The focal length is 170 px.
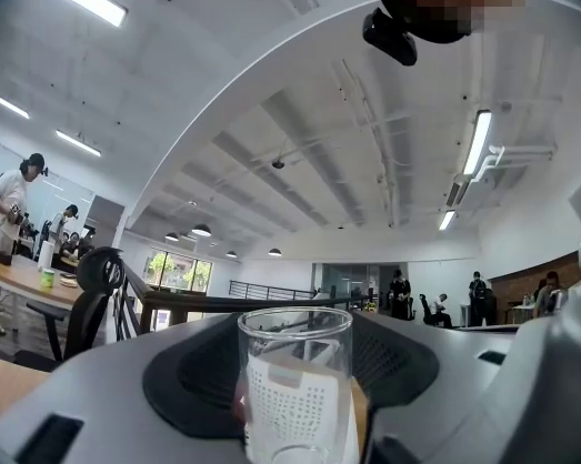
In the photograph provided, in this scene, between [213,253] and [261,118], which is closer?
[261,118]

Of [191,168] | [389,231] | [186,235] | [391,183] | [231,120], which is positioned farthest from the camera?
[186,235]

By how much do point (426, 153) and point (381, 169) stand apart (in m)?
0.90

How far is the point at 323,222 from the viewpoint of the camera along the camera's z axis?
6691mm

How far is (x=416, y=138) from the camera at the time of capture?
218.2 centimetres

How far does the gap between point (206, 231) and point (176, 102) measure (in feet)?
10.03

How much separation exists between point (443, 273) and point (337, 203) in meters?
4.20

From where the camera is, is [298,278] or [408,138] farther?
[298,278]

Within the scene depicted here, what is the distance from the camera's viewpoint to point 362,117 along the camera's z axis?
2059 mm

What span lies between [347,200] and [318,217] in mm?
1701

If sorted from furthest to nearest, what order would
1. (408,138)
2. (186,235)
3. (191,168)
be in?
(186,235)
(191,168)
(408,138)

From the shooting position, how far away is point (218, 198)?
5.36m

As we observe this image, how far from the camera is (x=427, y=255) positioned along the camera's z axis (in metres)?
4.57

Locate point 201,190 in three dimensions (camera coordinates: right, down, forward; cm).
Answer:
(-286.1, -134.3, 495.7)

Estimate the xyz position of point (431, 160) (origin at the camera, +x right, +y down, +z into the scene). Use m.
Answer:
(2.713, -1.390, 2.499)

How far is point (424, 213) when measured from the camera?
434.0 centimetres

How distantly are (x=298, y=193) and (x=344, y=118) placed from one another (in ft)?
9.36

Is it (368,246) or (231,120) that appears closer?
(231,120)

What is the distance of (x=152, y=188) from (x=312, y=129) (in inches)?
109.71

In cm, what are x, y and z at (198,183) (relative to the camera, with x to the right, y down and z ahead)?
(-277.4, -145.5, 458.1)

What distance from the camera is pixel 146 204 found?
2.72 metres

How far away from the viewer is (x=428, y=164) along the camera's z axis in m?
2.63

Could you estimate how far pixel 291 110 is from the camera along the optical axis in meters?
2.35
